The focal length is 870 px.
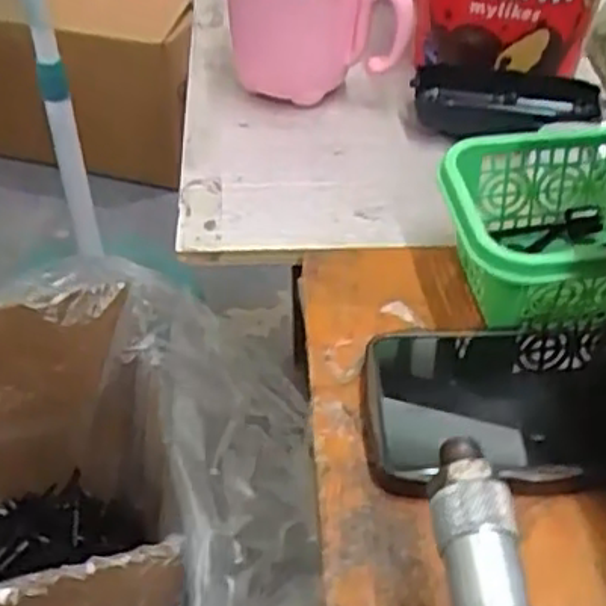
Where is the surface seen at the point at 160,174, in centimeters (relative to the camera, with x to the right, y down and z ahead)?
(-26.2, -23.7, 160.2)

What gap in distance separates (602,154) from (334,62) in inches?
7.32

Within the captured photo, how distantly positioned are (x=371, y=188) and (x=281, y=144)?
2.63 inches

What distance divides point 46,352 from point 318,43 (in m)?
0.44

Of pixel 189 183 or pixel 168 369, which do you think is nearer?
pixel 189 183

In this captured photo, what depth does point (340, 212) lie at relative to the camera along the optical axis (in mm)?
471

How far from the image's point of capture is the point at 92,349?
817 mm

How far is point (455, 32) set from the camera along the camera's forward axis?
0.52 meters

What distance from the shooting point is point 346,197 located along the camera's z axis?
1.591 feet

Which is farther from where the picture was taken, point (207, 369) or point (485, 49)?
point (207, 369)

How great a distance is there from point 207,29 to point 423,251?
11.22 inches

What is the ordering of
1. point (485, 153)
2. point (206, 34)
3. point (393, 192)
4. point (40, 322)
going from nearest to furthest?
point (485, 153) → point (393, 192) → point (206, 34) → point (40, 322)

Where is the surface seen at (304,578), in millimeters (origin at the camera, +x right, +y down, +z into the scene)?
(1, 188, 590)

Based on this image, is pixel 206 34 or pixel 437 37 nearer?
pixel 437 37

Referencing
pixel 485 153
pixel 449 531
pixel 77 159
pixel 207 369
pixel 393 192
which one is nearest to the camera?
pixel 449 531

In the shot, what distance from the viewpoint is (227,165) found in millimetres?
491

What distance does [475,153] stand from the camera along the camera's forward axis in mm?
406

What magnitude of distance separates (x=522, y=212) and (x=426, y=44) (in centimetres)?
16.7

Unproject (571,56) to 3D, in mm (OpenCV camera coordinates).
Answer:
(161, -148, 518)

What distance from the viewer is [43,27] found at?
108.9cm

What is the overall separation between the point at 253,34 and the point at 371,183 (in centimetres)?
12.5

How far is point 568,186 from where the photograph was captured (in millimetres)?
429

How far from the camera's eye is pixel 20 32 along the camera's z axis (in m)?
1.45
